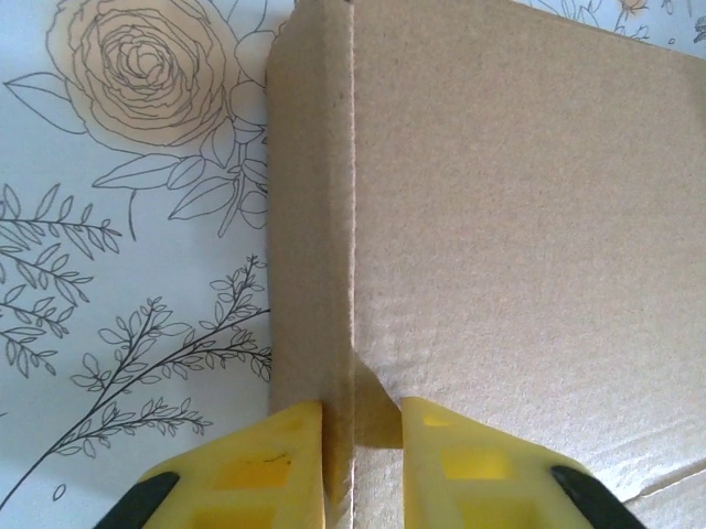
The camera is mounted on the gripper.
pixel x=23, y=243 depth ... 9.3 cm.
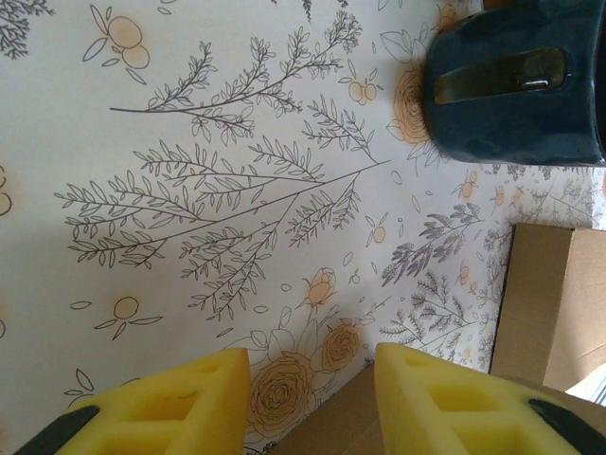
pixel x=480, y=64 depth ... 14.5 cm.
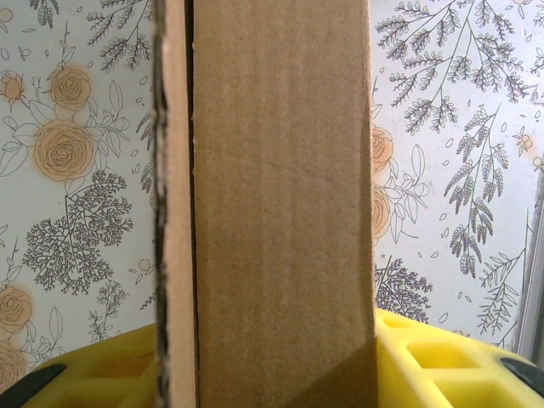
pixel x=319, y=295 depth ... 6.8 cm.
